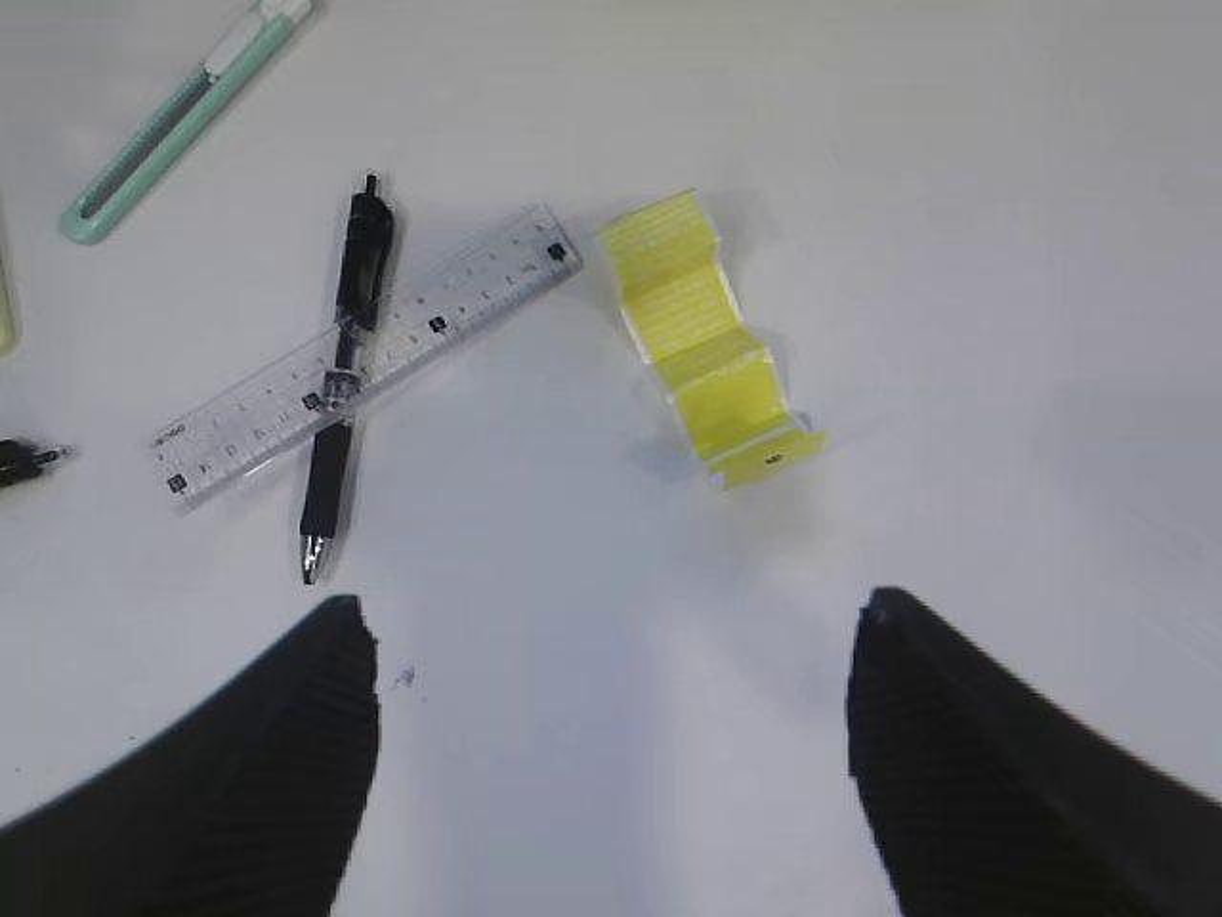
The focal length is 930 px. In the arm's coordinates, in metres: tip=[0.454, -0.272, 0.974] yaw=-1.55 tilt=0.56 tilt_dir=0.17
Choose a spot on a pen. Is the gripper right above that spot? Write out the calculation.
Pen: at (340, 383)
Going straight down, the gripper lands at: (652, 573)
Error right in the image: about -0.107 m
Error up in the image: about 0.066 m
Image right, in the arm's axes = (cos(yaw), sin(yaw)) = (cos(-1.55), sin(-1.55)) = (0.021, -1.000)
Image up, in the arm's axes = (-sin(yaw), cos(yaw)) = (1.000, 0.021)
Move = error right * image right + error up * image up = -0.107 * (0.021, -1.000) + 0.066 * (1.000, 0.021) = (0.064, 0.108) m
New position = tip + move = (0.454, -0.272) + (0.064, 0.108) = (0.518, -0.164) m
Length of the move = sqrt(0.064^2 + 0.108^2) = 0.126 m
Lined up (within 0.02 m)? 0.126 >= 0.02, so no
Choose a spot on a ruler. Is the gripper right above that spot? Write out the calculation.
Ruler: at (440, 318)
Going straight down, the gripper lands at: (652, 573)
Error right in the image: about -0.073 m
Error up in the image: about 0.090 m
Image right, in the arm's axes = (cos(yaw), sin(yaw)) = (cos(-1.55), sin(-1.55)) = (0.021, -1.000)
Image up, in the arm's axes = (-sin(yaw), cos(yaw)) = (1.000, 0.021)
Move = error right * image right + error up * image up = -0.073 * (0.021, -1.000) + 0.090 * (1.000, 0.021) = (0.088, 0.075) m
New position = tip + move = (0.454, -0.272) + (0.088, 0.075) = (0.542, -0.197) m
Length of the move = sqrt(0.088^2 + 0.075^2) = 0.116 m
Lined up (within 0.02 m)? 0.116 >= 0.02, so no
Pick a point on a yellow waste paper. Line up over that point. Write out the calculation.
Yellow waste paper: at (709, 354)
Going straight down, the gripper lands at: (652, 573)
Error right in the image: about 0.021 m
Error up in the image: about 0.073 m
Image right, in the arm's axes = (cos(yaw), sin(yaw)) = (cos(-1.55), sin(-1.55)) = (0.021, -1.000)
Image up, in the arm's axes = (-sin(yaw), cos(yaw)) = (1.000, 0.021)
Move = error right * image right + error up * image up = 0.021 * (0.021, -1.000) + 0.073 * (1.000, 0.021) = (0.073, -0.019) m
New position = tip + move = (0.454, -0.272) + (0.073, -0.019) = (0.527, -0.291) m
Length of the move = sqrt(0.073^2 + (-0.019)^2) = 0.075 m
Lined up already (within 0.02 m)? 0.075 >= 0.02, so no
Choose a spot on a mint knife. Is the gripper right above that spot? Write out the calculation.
Mint knife: at (172, 125)
Going straight down, the gripper lands at: (652, 573)
Error right in the image: about -0.180 m
Error up in the image: about 0.170 m
Image right, in the arm's axes = (cos(yaw), sin(yaw)) = (cos(-1.55), sin(-1.55)) = (0.021, -1.000)
Image up, in the arm's axes = (-sin(yaw), cos(yaw)) = (1.000, 0.021)
Move = error right * image right + error up * image up = -0.180 * (0.021, -1.000) + 0.170 * (1.000, 0.021) = (0.166, 0.184) m
New position = tip + move = (0.454, -0.272) + (0.166, 0.184) = (0.620, -0.088) m
Length of the move = sqrt(0.166^2 + 0.184^2) = 0.248 m
Lined up (within 0.02 m)? 0.248 >= 0.02, so no
